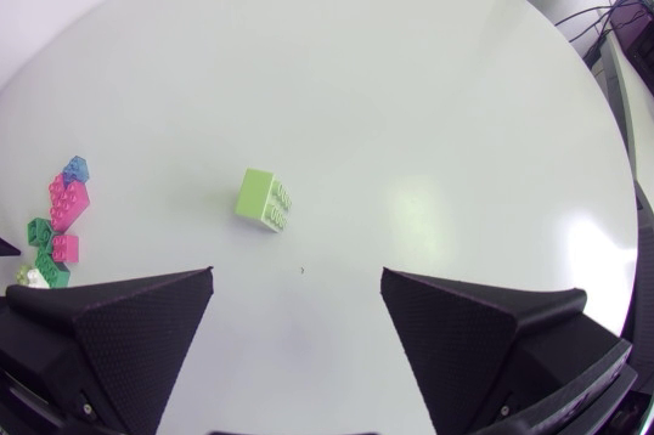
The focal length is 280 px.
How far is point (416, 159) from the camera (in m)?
0.229
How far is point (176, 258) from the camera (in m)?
0.231
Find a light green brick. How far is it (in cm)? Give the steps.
Location: (264, 205)
Edges: (258, 221), (273, 175)
Apparent span = √((273 − 258)² + (221 − 175)²) = 48 px
Physical span ≈ 3.0 cm
Depth = focal length × physical span ÷ apparent span = 280 × 3.0 ÷ 48 = 17.5 cm
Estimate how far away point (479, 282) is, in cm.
19.9
